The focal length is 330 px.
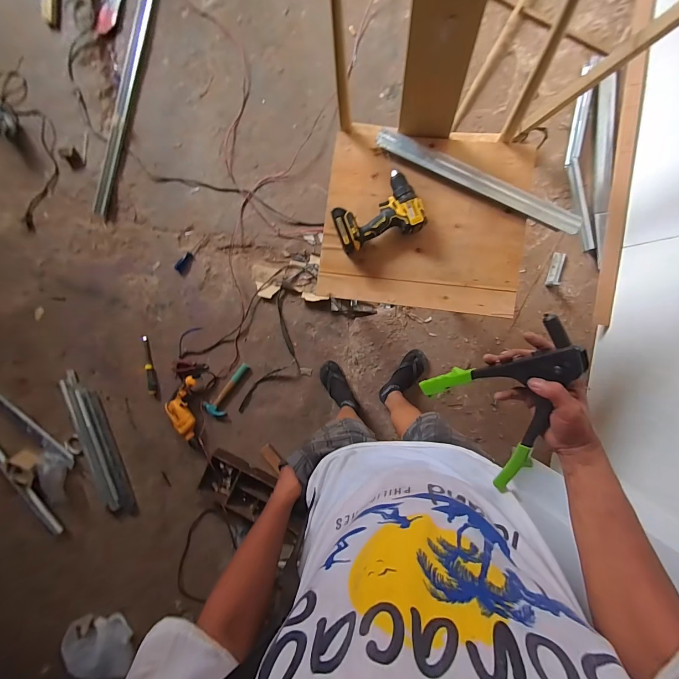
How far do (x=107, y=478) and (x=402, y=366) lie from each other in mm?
1558

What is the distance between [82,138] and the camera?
143.5 centimetres

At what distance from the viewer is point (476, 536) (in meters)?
0.325

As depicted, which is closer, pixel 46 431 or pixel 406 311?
pixel 406 311

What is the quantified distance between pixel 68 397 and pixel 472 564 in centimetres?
194.1

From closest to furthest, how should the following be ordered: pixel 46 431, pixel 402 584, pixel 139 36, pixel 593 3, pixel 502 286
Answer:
pixel 402 584 → pixel 502 286 → pixel 593 3 → pixel 139 36 → pixel 46 431

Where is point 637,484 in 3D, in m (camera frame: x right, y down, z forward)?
(0.896, 0.435, 0.981)

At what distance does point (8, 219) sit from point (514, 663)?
94.19 inches

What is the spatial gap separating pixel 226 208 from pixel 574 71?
141.9cm

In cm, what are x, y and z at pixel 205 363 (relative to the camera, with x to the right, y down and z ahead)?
(-59.2, 10.6, 144.1)

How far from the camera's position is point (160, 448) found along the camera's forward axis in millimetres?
1595

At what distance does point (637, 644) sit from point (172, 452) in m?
1.669

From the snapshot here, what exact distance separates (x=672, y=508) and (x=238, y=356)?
4.884ft

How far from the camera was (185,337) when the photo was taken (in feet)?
4.745

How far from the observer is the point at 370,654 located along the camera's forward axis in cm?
20.7

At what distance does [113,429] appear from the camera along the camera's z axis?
5.167 ft

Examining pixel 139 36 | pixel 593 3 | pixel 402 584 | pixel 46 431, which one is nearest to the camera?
pixel 402 584

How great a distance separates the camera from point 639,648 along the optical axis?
315 mm

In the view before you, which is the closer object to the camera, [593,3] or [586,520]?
[586,520]

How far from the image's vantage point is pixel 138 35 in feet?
4.594

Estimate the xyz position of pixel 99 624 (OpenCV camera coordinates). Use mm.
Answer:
(-1336, 1590, 1822)

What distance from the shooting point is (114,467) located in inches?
64.39

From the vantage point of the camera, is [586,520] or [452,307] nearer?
[586,520]
